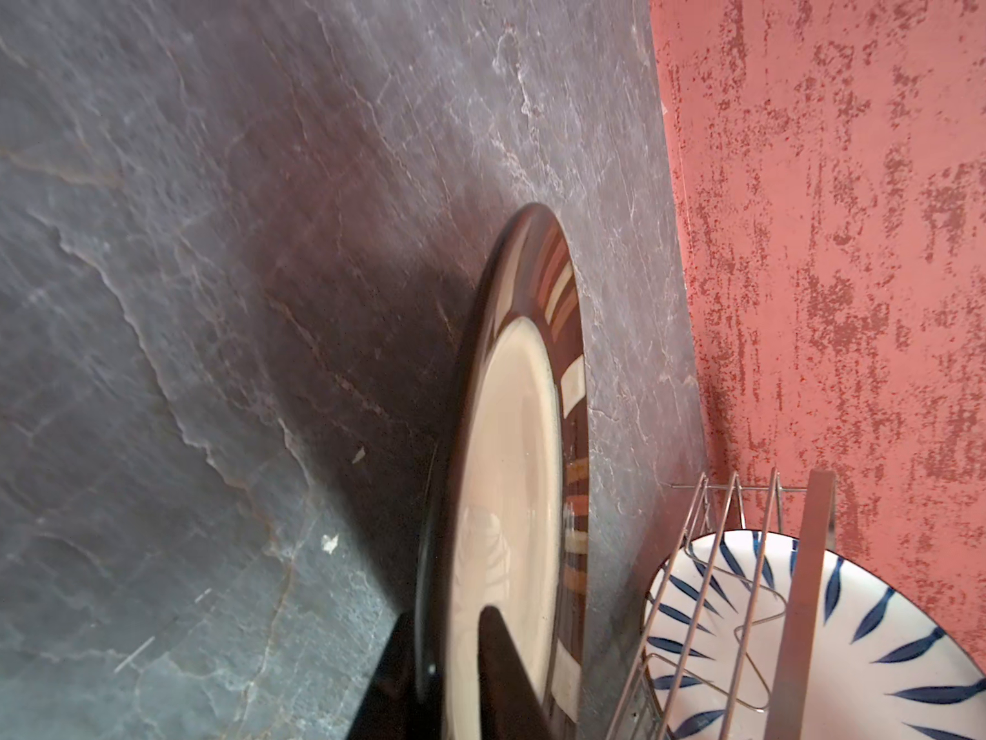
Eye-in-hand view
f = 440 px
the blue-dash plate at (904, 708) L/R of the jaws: Right
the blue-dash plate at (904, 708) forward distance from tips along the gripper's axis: 92 millimeters
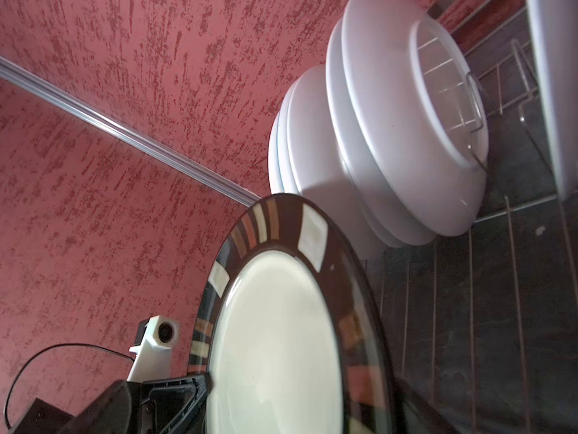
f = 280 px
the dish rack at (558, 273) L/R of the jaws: Right
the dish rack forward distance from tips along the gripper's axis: 104 millimeters
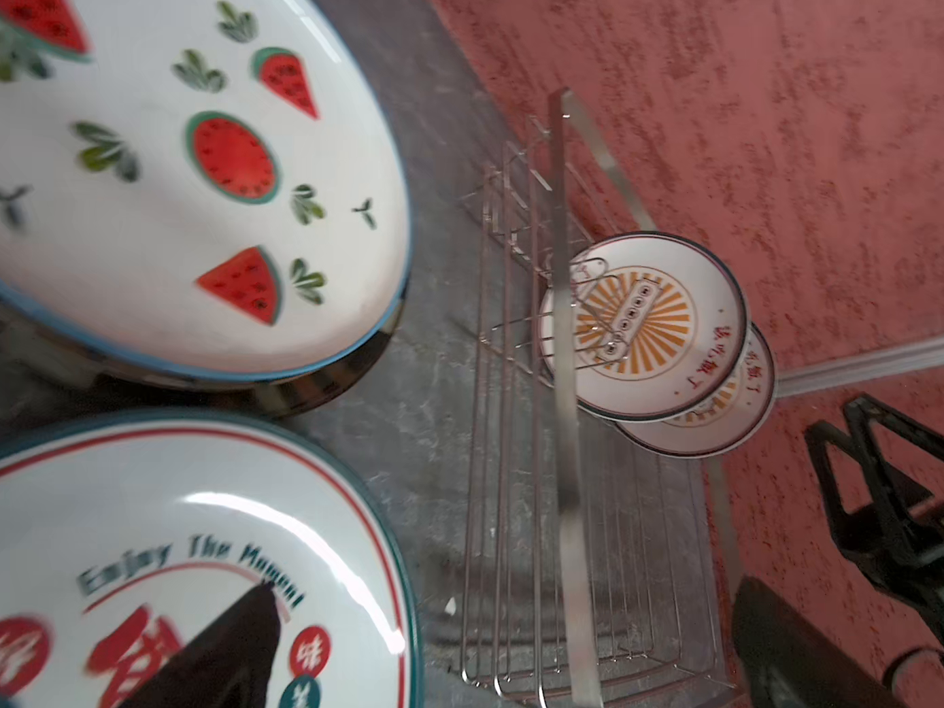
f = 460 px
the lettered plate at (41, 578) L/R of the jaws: Left
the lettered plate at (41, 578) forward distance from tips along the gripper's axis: 30 millimeters
